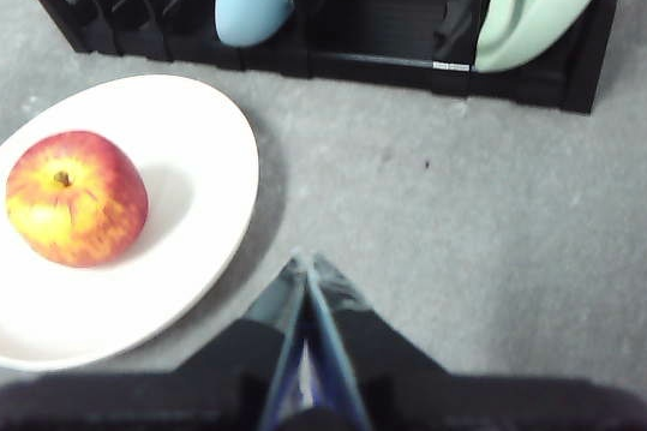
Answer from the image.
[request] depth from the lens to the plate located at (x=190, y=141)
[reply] 361 mm
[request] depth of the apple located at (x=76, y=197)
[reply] 275 mm
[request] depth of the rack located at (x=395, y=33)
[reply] 385 mm
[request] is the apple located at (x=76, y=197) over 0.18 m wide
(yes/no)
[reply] no
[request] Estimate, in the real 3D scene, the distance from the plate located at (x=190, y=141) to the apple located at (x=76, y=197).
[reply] 100 mm
